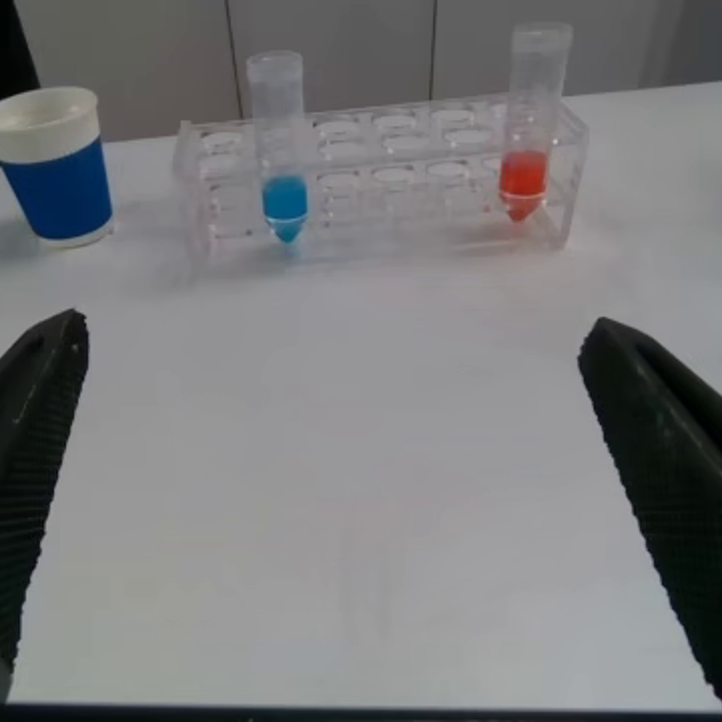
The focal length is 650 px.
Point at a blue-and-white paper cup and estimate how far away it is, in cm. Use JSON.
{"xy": [41, 131], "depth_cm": 40.0}
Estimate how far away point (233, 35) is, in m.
1.29
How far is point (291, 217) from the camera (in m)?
0.40
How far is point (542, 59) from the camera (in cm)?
34.8
